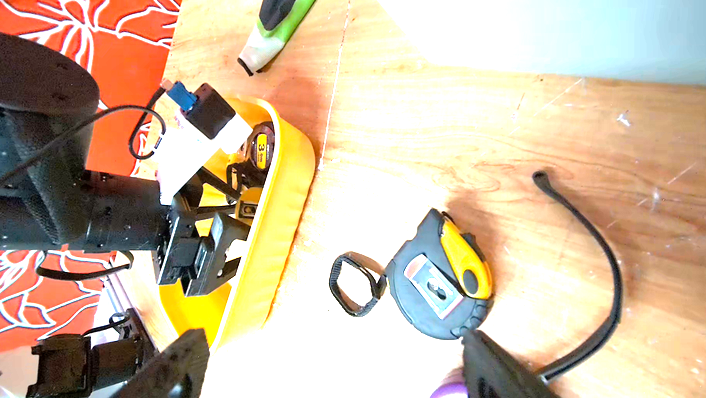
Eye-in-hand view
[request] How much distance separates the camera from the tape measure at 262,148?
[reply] ~27.6 centimetres
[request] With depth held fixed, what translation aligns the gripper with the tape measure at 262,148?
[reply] left by 8.2 centimetres; up by 0.8 centimetres
